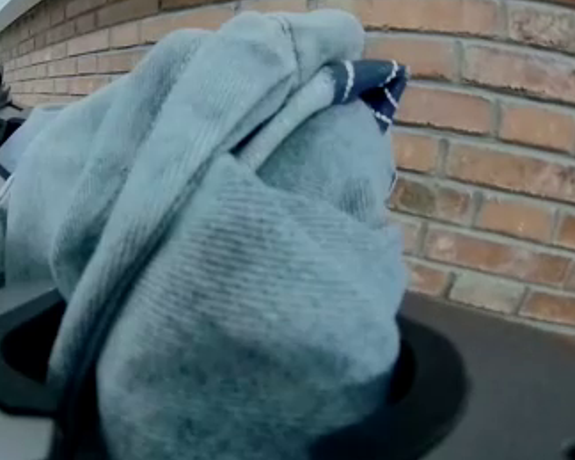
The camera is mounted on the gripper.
How far is pixel x=270, y=135 from where the picture was taken? Roughly is fine.
About 7 centimeters
Taking depth into account, what's the distance between pixel x=167, y=20 and pixel x=407, y=160? Roughly is fine.
About 46 centimeters
What's the length of the vector from pixel x=428, y=167 to pixel x=425, y=87? Roughly is fine.
About 10 centimeters
So how far away from us is pixel x=407, y=160 in this picture? Roughly is fine.
About 34 centimeters
